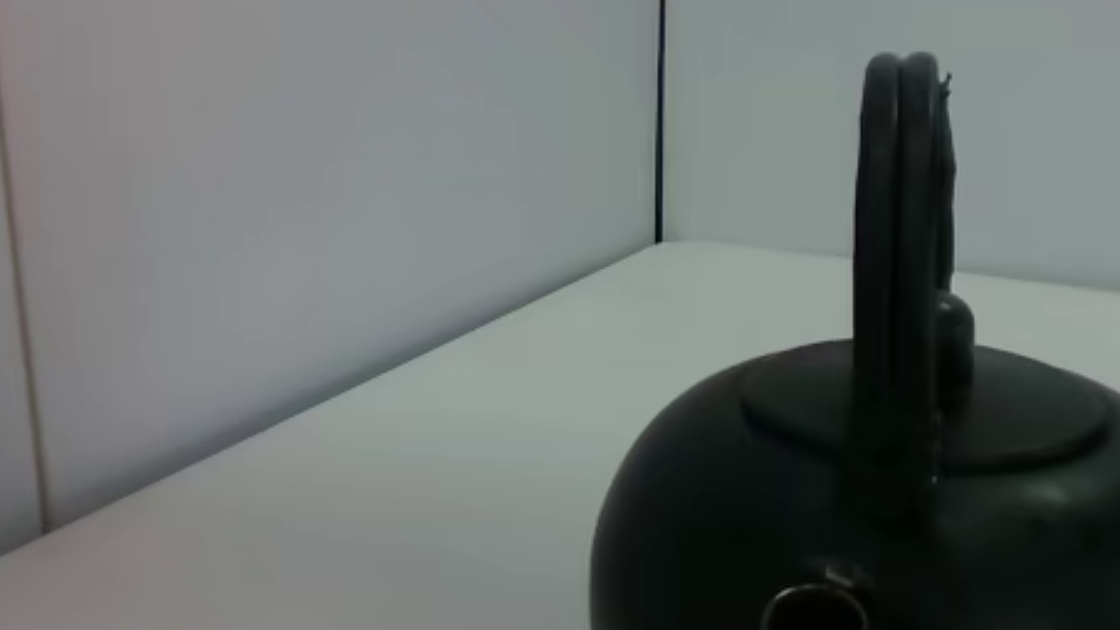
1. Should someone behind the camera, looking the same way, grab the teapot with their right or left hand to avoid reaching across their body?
right
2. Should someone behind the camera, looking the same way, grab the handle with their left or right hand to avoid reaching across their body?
right
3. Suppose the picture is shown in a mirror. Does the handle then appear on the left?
yes
